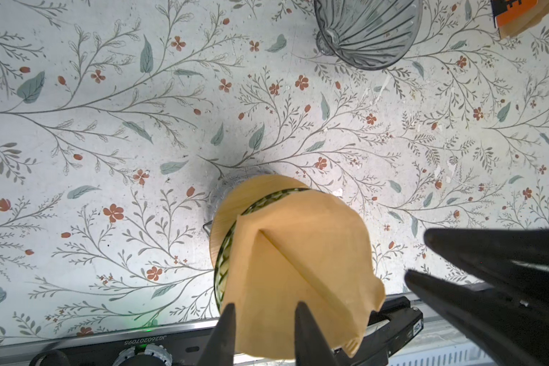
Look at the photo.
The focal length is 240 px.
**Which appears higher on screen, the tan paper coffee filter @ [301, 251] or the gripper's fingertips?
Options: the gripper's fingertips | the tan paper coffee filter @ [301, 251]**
the tan paper coffee filter @ [301, 251]

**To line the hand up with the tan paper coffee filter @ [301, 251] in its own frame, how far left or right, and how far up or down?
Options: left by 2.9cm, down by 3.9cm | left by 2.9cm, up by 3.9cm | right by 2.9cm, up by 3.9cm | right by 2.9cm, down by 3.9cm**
right by 2.9cm, down by 3.9cm

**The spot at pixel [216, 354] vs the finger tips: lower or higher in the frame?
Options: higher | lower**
lower

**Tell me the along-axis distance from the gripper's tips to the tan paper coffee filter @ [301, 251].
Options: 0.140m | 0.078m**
0.078m

